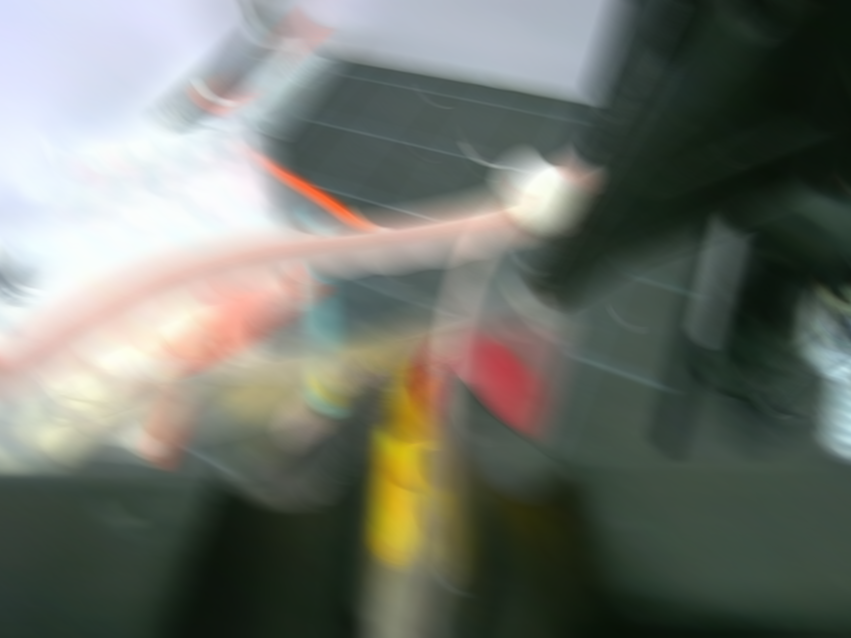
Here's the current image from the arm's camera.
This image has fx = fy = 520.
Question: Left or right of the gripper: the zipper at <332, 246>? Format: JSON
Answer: {"result": "left"}

